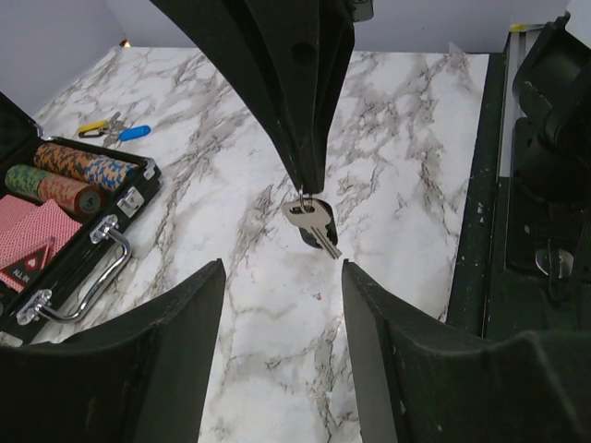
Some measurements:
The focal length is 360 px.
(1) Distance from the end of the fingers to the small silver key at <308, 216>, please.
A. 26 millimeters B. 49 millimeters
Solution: B.
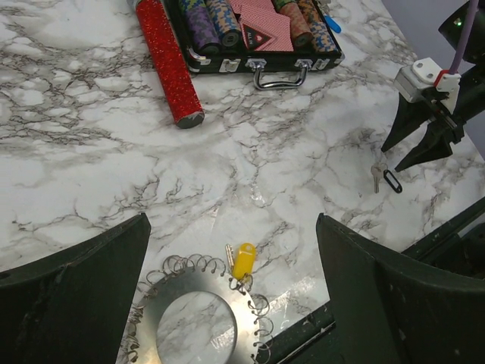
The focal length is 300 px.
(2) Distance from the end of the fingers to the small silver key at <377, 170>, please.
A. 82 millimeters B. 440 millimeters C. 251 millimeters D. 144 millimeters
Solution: B.
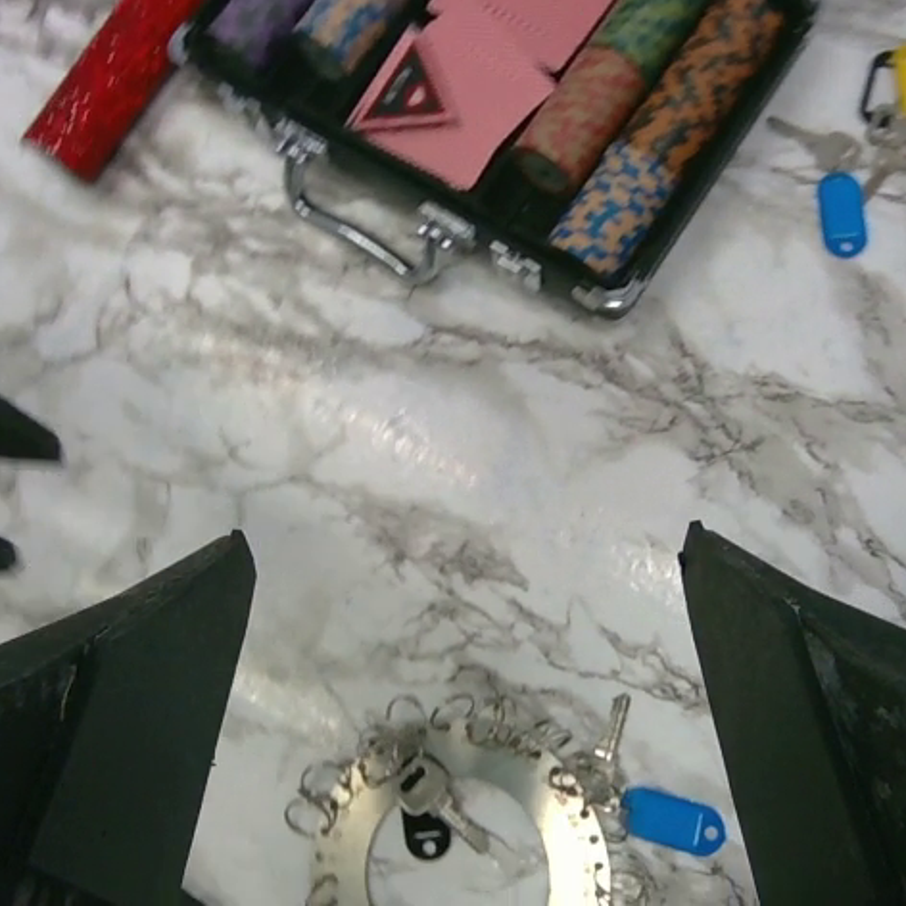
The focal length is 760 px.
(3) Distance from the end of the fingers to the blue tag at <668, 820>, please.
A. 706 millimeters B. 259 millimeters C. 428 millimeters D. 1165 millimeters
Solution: B.
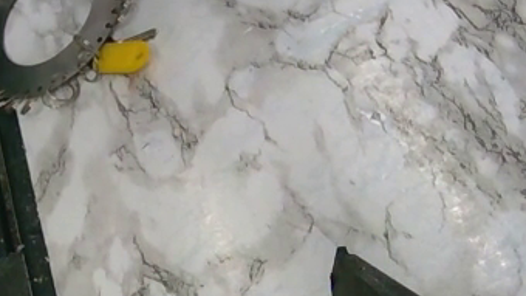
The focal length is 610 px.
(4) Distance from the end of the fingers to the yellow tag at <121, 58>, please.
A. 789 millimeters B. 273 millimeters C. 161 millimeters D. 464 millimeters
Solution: B.
